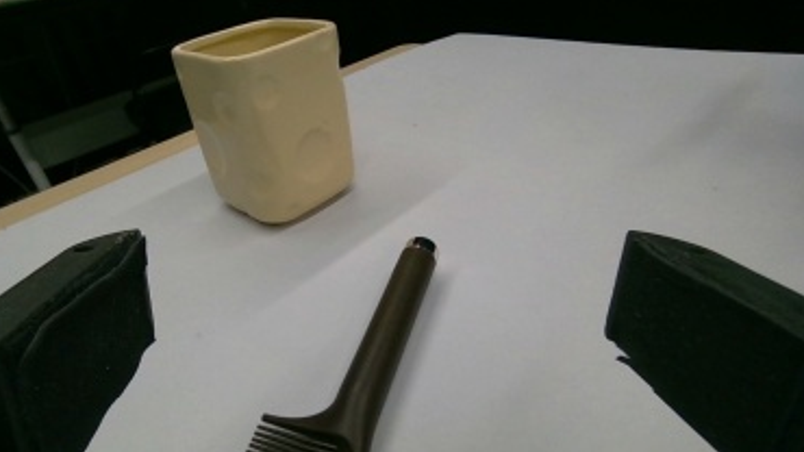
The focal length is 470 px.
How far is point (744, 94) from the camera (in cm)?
39.4
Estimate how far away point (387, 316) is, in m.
0.209
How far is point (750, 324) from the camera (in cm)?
6.4
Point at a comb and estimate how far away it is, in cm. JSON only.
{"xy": [363, 385], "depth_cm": 18.5}
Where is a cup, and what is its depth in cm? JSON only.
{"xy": [270, 116], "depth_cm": 26.3}
